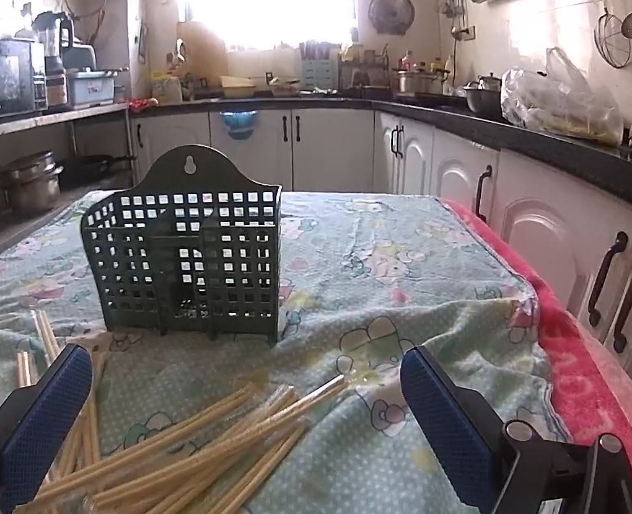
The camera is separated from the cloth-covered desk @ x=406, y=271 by 0.466 m.
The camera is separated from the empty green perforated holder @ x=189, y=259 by 0.317 m.
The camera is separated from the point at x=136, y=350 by 0.304 m.
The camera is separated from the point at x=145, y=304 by 0.326 m.
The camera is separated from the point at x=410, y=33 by 2.068 m.
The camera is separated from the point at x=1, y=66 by 0.765 m.
